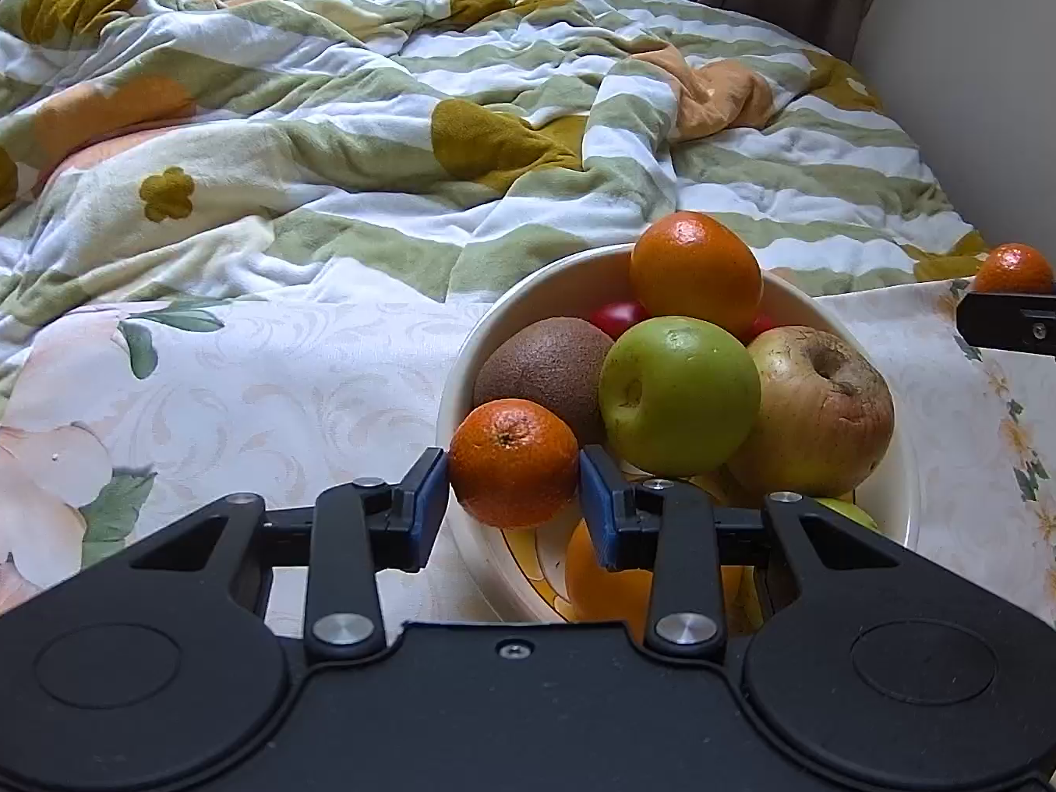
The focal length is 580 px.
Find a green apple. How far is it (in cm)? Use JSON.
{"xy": [677, 388], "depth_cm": 16.7}
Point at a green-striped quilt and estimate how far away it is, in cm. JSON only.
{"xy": [387, 121], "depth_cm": 59.4}
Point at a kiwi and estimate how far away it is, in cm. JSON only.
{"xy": [552, 363], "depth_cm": 20.6}
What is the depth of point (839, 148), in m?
0.720
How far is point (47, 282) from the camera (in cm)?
46.8
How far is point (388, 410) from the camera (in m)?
0.238
